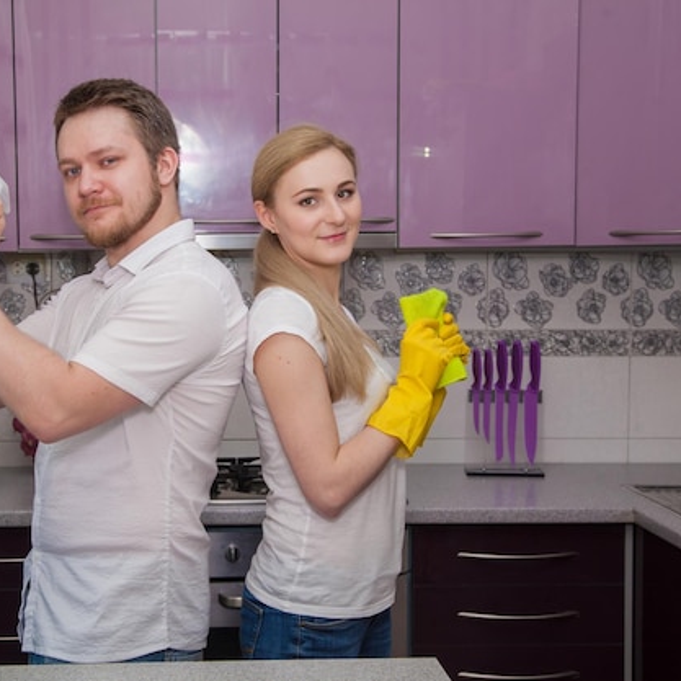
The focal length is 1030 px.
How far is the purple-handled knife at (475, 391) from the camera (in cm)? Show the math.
Opposite edges: (480, 349), (475, 433)
Actual span across the line of sight ≈ 21.6 cm
Apparent span = √((480 - 475)² + (433 - 349)²) = 84 px
Distance from the camera = focal length · actual span / apparent span = 1030 · 21.6 / 84 = 264.9 cm
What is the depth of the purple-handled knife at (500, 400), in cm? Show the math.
Opposite edges: (503, 340), (497, 461)
Actual span across the line of sight ≈ 31.4 cm
Apparent span = √((503 - 497)² + (461 - 340)²) = 121 px
Distance from the camera = focal length · actual span / apparent span = 1030 · 31.4 / 121 = 267.3 cm
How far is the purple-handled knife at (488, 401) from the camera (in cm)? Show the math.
Opposite edges: (489, 349), (486, 441)
Actual span across the line of sight ≈ 24.0 cm
Apparent span = √((489 - 486)² + (441 - 349)²) = 92 px
Distance from the camera = focal length · actual span / apparent span = 1030 · 24.0 / 92 = 268.7 cm
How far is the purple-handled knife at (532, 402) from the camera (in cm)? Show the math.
Opposite edges: (532, 341), (532, 464)
Actual span across the line of sight ≈ 31.6 cm
Apparent span = 464 - 341 = 123 px
Distance from the camera = focal length · actual span / apparent span = 1030 · 31.6 / 123 = 264.6 cm
